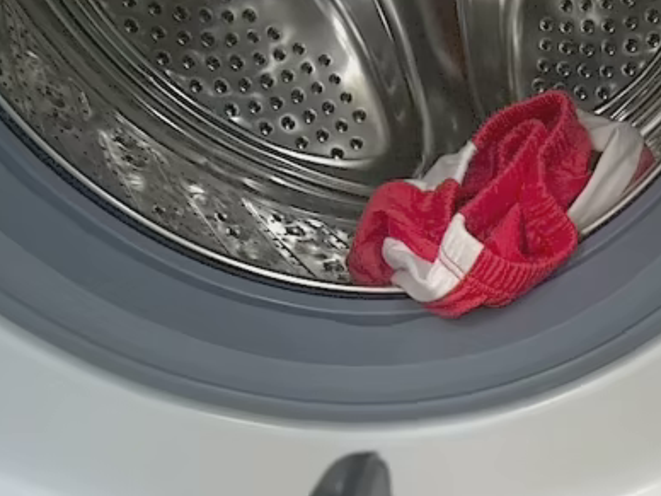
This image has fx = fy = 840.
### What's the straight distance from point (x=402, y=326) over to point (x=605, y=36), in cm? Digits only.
34.3

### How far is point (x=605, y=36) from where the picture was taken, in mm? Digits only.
590

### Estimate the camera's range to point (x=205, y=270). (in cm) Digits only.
38.1

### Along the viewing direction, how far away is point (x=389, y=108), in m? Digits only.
0.647

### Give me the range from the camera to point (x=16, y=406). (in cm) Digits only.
34.5

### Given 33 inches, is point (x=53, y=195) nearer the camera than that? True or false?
True

